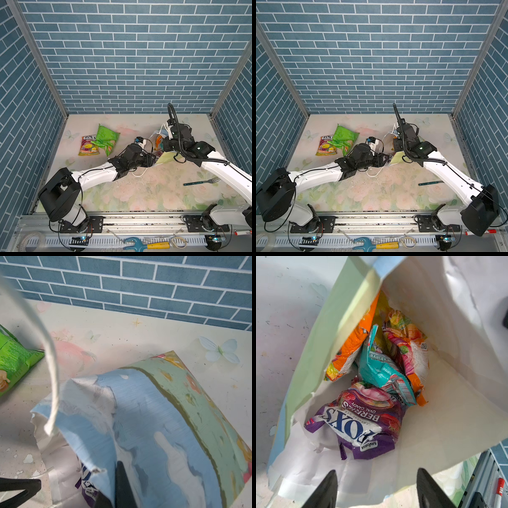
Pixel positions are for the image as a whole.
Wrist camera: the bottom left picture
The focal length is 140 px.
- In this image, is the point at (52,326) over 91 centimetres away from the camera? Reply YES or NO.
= NO
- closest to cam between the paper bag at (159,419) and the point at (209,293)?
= paper bag at (159,419)
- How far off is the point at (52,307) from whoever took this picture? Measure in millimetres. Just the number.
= 490
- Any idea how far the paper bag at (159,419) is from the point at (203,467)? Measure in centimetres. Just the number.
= 6.0
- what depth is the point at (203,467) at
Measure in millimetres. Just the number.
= 144
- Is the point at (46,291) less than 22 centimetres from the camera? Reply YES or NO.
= NO
